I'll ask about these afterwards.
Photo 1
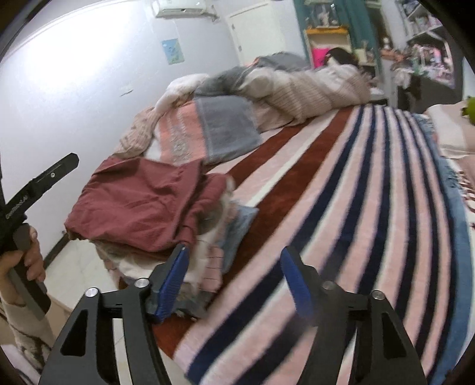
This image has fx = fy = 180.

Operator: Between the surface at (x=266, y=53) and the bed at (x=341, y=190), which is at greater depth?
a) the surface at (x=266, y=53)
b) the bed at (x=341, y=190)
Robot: a
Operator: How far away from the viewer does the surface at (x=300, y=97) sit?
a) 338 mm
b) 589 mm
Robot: b
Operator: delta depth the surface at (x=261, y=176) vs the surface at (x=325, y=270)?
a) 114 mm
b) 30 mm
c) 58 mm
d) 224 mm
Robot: d
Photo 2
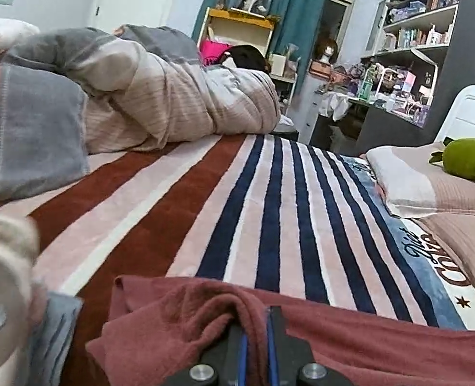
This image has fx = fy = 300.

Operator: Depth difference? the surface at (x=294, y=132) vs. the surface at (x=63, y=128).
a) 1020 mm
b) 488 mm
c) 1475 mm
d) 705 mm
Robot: c
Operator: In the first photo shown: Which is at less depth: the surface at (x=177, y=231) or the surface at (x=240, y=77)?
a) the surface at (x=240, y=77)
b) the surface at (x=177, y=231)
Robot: b
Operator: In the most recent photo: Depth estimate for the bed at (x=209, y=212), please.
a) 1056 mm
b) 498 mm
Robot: b
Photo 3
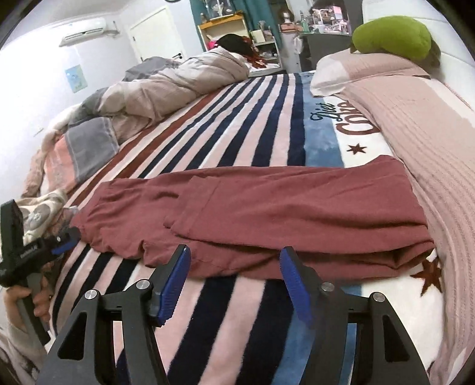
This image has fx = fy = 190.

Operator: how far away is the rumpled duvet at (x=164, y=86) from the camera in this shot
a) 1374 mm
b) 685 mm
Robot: b
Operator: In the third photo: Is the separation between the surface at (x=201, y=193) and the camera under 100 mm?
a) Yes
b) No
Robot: b
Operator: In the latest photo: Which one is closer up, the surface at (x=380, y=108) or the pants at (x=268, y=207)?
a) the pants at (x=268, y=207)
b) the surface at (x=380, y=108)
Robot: a
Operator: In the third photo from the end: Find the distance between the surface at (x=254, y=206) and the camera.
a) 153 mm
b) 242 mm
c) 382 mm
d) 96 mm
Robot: c
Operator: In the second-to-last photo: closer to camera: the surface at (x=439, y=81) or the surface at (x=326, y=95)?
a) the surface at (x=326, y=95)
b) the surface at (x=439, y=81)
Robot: b
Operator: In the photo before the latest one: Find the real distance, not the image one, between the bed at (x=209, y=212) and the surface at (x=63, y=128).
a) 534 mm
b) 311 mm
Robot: b
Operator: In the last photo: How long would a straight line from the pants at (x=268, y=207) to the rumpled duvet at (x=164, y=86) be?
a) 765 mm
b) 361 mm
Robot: a
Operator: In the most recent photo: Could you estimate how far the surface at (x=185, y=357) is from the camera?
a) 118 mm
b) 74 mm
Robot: a
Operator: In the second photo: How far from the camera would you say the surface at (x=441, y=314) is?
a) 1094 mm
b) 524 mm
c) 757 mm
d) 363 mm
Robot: d
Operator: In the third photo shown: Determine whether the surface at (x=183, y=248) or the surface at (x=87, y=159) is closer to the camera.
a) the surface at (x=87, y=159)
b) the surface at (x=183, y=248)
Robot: b
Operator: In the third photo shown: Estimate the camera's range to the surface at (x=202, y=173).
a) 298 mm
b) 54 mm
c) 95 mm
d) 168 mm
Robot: a
